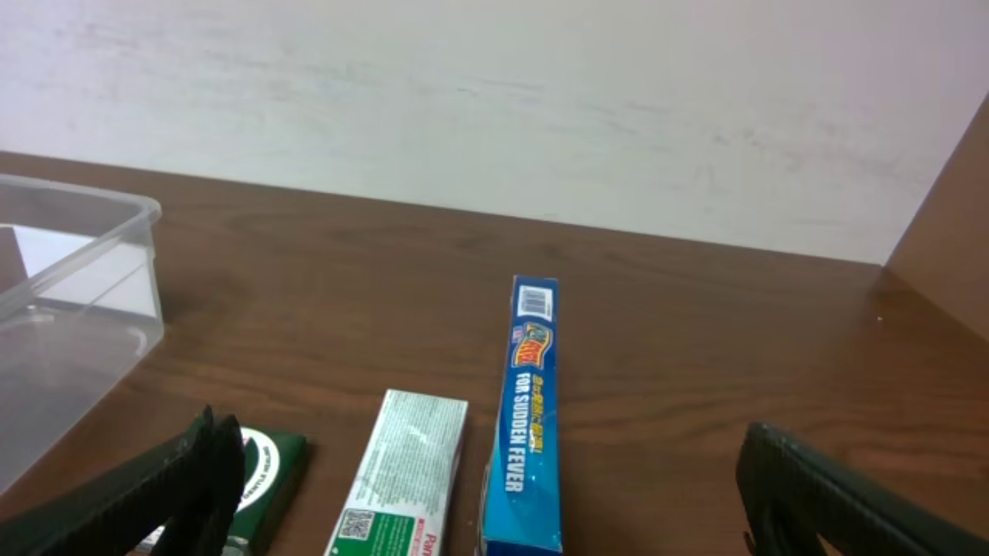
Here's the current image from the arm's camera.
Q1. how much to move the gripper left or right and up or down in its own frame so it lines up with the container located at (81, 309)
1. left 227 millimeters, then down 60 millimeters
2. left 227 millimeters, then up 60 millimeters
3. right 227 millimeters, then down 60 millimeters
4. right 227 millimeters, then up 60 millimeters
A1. 1.

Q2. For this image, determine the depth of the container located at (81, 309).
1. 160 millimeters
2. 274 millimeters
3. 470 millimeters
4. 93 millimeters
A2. 2.

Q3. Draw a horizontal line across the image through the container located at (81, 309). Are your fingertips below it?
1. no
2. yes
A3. 2.

